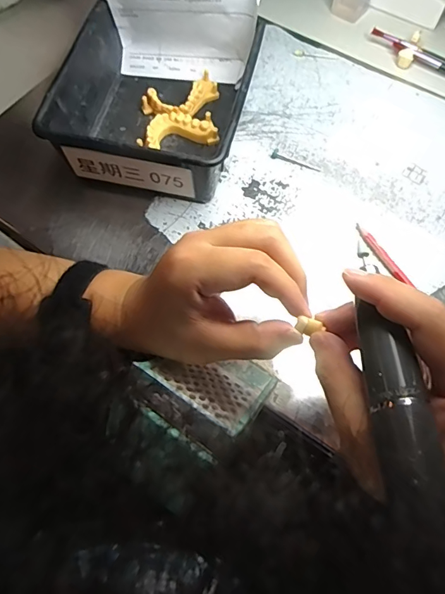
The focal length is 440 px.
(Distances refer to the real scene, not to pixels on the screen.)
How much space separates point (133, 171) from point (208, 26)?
6.88 inches

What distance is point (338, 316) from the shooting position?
0.248 m

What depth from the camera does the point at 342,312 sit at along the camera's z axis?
24.8 cm

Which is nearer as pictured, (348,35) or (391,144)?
(391,144)

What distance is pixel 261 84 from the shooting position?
1.525 feet

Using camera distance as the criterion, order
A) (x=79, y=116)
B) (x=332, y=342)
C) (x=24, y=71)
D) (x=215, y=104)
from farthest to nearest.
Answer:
(x=24, y=71), (x=215, y=104), (x=79, y=116), (x=332, y=342)

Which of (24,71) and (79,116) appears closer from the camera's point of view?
(79,116)

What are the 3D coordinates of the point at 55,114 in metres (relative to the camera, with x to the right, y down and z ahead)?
(-0.142, -0.156, 0.377)

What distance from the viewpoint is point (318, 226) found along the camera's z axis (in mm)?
388

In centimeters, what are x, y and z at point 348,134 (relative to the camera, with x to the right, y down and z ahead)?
(12.4, -16.0, 43.4)

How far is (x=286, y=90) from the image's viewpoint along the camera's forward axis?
1.517ft

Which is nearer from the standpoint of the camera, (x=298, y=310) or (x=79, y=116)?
(x=298, y=310)

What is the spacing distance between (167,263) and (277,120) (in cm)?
26.0

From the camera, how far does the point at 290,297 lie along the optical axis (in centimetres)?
25.3

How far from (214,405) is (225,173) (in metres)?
0.228

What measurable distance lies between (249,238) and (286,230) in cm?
14.0

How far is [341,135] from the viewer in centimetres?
43.4

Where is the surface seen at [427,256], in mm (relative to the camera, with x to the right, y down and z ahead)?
(174, -34, 373)

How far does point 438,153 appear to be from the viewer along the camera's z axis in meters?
0.424

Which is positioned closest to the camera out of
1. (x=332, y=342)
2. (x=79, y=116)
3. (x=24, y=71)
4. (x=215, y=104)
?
(x=332, y=342)

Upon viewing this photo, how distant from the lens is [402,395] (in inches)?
7.65

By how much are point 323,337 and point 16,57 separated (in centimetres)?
50.1

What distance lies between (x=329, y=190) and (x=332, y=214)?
0.028 metres
